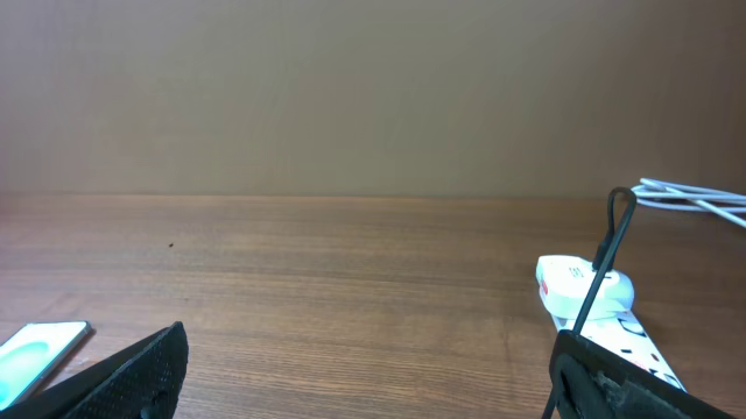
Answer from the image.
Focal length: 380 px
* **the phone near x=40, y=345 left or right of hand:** Left
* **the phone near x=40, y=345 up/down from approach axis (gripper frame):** Down by 188 millimeters
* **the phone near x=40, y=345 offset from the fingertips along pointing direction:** 189 millimeters
